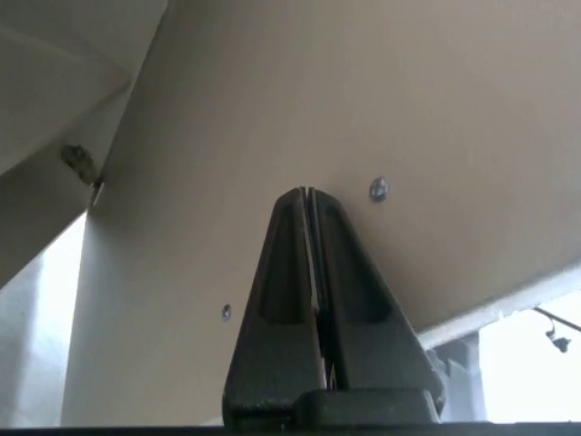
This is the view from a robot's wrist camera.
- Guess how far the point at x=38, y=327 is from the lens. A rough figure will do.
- 64 centimeters
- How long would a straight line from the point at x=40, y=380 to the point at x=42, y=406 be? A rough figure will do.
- 4 centimeters
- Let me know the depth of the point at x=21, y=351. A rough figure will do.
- 61 centimeters
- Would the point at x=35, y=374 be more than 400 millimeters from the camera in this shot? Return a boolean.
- True
